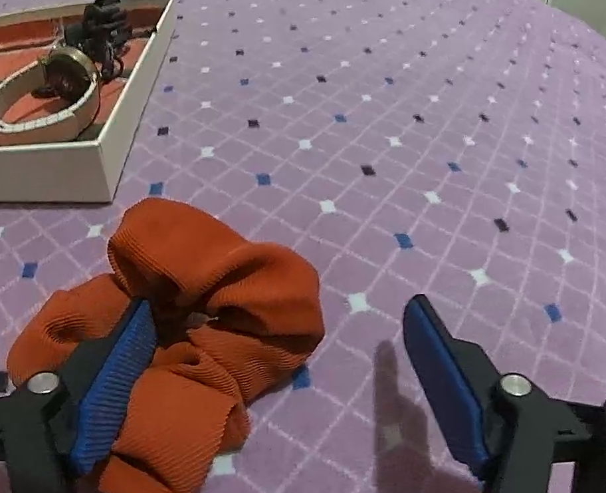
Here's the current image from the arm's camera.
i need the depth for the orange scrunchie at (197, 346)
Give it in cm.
It's roughly 10.3 cm from the lens.

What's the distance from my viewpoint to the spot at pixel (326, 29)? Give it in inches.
It's roughly 13.0 in from the lens.

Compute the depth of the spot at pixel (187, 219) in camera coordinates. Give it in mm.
It's about 112 mm away.

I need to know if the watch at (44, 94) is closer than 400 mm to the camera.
Yes

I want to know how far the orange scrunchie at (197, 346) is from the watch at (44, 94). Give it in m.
~0.234 m

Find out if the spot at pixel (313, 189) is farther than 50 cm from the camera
No

